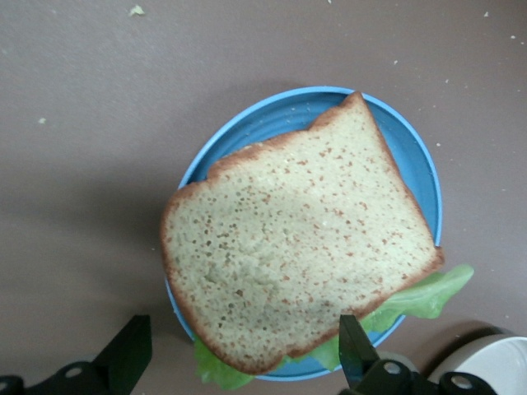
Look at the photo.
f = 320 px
Input: wrist cam says up or down from the tool axis for the bread at pixel 300,239?
A: up
B: down
Output: A
Input: Forward distance along the approach axis, fingertips to the bread at pixel 300,239?
A: 0.019 m
B: 0.039 m
Output: A
Input: Is the gripper currently to the right of the lettuce at pixel 428,296, so that it must move left?
A: No
B: Yes
Output: A
Input: Do I correct left or right to get aligned with the bread at pixel 300,239?
A: right
B: left
Output: A
Input: Depth to the lettuce at pixel 428,296, please.
A: 0.202 m
B: 0.382 m
Output: A
